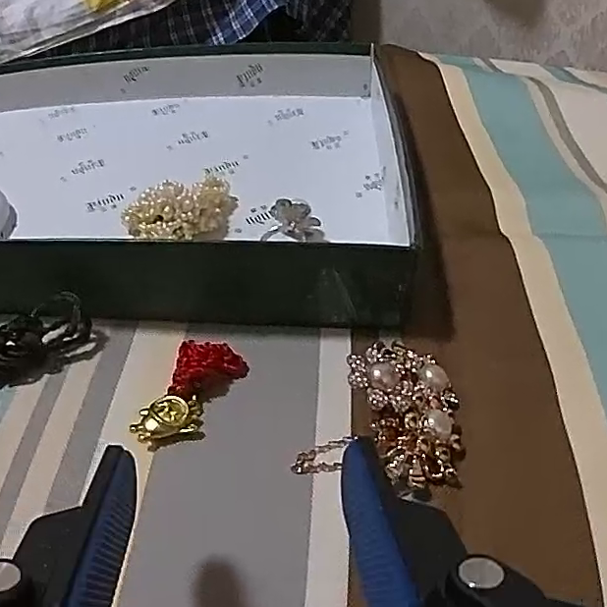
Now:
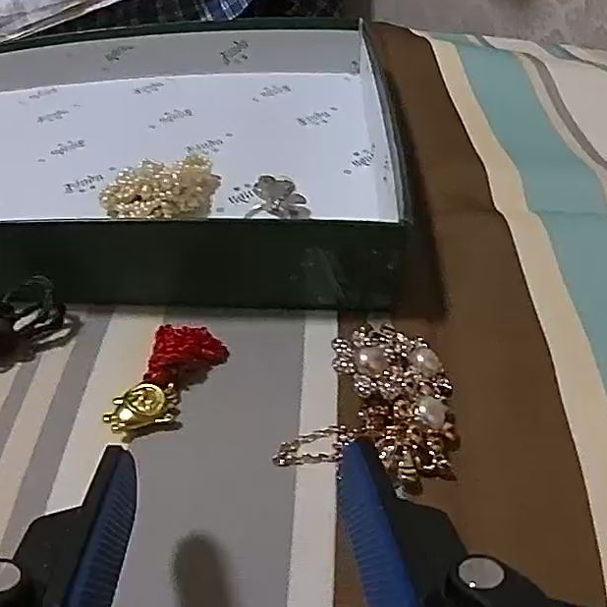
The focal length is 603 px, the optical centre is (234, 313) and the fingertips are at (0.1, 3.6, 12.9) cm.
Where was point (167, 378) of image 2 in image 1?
[191, 391]
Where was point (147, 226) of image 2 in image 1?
[169, 246]
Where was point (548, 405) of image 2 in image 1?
[548, 417]
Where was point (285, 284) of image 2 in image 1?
[301, 303]
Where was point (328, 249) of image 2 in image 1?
[342, 271]
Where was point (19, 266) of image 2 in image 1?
[44, 282]
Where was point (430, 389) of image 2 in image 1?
[438, 403]
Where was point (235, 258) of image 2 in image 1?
[253, 278]
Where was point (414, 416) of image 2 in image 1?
[424, 428]
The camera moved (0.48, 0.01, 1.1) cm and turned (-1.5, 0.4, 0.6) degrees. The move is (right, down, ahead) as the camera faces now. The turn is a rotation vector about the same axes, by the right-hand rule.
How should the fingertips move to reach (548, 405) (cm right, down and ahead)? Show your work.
Match in image 1: (548, 417)
Lens distortion: too large to triangulate
Depth by eye ≈ 15.6 cm
Right of the camera ≈ 9.1 cm
Down from the camera ≈ 2.6 cm
Offset = (right, down, depth) − fingertips = (9.1, 2.6, 15.6) − (0.1, 3.6, 12.9) = (9.0, -1.0, 2.7) cm
Is that point where the fingertips would close? no
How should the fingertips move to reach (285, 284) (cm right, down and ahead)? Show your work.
Match in image 1: (301, 303)
Lens distortion: small
With the camera's turn undone = (301, 303) rotated by (1.5, -0.4, -0.6) degrees = (297, 287)
Disparity in x = 297 − 285 = 12 px
Pixels from centre = 297 − 234 = 63 px
Depth = (focal length × move right − pixels from centre × move ahead) / disparity = (603 × 0.48 − 63 × 1.1) / 12 = (289.44 − 69.3) / 12 = 220.14 / 12 = 18.3 cm
Right of the camera = (x − centre x) × depth / focal length = (285 − 234) × 18.3 / 603 = 1.5 cm
Down from the camera = (y − centre y) × depth / focal length = (284 − 313) × 18.3 / 603 = -0.9 cm
Offset = (right, down, depth) − fingertips = (1.5, -0.9, 18.3) − (0.1, 3.6, 12.9) = (1.4, -4.5, 5.4) cm
Is that point where the fingertips would close? no
